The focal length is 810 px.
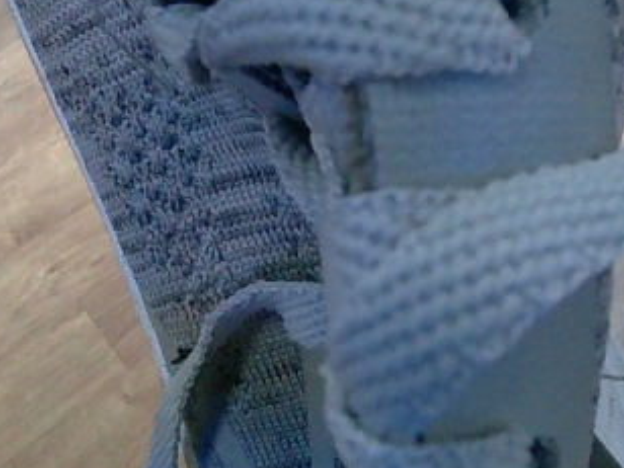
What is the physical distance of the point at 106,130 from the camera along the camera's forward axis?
112 mm

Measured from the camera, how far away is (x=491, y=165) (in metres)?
0.060

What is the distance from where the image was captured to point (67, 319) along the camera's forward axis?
2.744 ft

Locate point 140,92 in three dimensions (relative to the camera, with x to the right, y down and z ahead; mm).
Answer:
(-22, -18, 108)

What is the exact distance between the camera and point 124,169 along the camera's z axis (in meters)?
0.112

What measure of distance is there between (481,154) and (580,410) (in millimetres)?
23

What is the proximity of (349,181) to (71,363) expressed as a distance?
0.781m

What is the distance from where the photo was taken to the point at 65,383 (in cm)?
78.3

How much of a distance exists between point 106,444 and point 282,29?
0.717 m

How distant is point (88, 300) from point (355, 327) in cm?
82.0

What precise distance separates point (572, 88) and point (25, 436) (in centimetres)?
76.9

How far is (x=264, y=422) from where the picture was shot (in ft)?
0.335

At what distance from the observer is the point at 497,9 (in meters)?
0.059

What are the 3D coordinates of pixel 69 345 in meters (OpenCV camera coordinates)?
(-0.231, 0.107, 0.814)

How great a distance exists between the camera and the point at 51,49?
11.6 cm

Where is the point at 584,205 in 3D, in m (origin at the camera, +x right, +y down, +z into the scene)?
(0.020, -0.002, 0.057)

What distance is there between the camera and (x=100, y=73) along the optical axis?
4.39 inches
